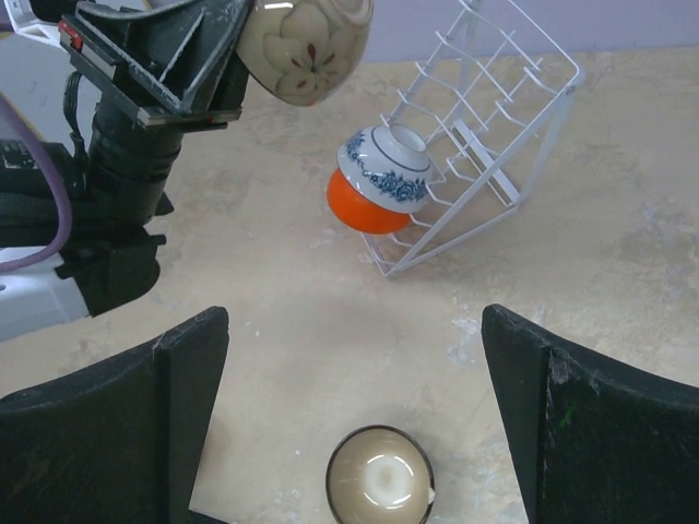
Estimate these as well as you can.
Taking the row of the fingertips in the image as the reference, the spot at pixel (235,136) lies above it.
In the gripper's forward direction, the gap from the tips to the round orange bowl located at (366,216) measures 26.4 cm.
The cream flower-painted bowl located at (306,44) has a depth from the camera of 25.4 cm.
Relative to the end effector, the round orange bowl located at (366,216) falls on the right.
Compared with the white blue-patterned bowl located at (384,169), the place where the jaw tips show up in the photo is lower.
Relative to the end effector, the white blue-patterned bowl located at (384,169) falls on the right.
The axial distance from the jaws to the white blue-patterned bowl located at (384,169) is 27.8 cm.
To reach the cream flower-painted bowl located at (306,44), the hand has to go left.
